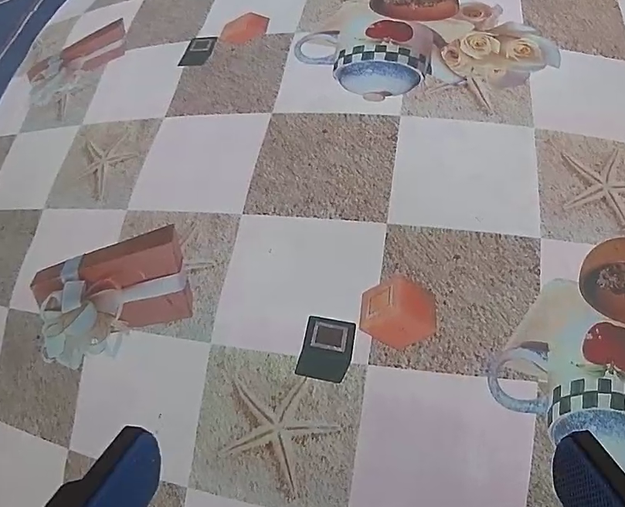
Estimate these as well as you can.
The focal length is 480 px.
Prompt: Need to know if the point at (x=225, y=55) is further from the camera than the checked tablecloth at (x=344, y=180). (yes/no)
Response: yes

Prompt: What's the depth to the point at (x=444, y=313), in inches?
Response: about 7.2 inches

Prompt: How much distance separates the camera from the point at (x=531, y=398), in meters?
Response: about 0.162 meters

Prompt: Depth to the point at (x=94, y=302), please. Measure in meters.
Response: about 0.219 meters

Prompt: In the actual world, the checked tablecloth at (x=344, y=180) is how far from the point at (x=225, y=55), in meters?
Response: about 0.123 meters

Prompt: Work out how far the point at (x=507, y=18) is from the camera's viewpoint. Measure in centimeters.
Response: about 24.2 centimeters

